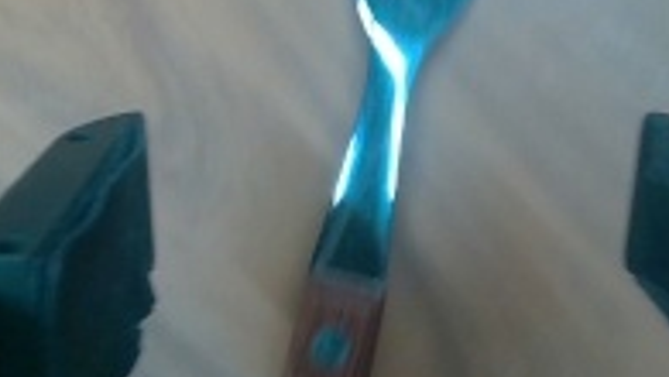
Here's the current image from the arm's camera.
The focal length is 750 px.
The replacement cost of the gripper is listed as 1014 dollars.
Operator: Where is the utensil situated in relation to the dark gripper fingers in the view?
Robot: The utensil is between the two dark gripper fingers.
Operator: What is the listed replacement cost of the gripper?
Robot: The listed replacement cost of the gripper is 1014 dollars.
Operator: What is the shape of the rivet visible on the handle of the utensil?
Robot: Round
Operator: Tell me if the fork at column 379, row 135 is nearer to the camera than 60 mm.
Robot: No.
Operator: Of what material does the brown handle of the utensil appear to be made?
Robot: The handle appears to be made of wood.
